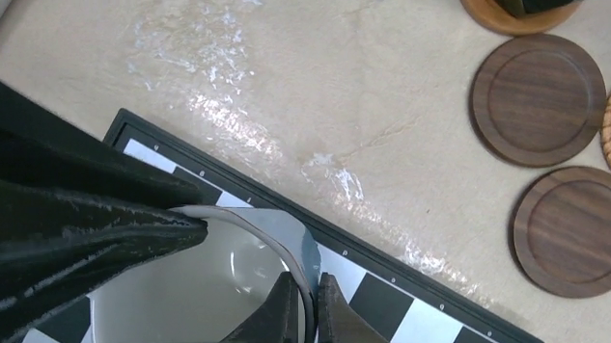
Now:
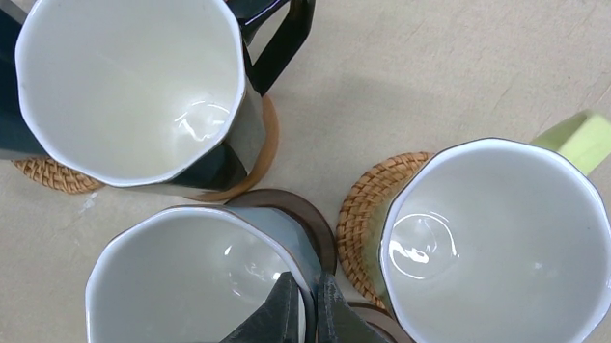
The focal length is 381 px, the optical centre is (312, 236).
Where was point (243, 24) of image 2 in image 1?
out of view
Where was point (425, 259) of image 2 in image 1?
out of view
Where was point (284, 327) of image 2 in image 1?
on the gripper
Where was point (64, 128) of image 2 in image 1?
out of view
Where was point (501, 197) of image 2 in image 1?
out of view
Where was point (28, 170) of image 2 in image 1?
out of view
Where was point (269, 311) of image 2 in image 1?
on the gripper
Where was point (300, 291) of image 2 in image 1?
on the gripper
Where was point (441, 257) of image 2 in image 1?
out of view
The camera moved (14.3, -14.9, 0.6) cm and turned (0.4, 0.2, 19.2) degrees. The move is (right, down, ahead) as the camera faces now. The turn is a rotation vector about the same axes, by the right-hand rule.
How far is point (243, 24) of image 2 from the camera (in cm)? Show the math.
Same point in image 1: out of view, so can't triangulate
Depth ≈ 14.4 cm
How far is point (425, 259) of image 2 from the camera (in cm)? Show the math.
Same point in image 1: out of view, so can't triangulate
Depth ≈ 24.1 cm
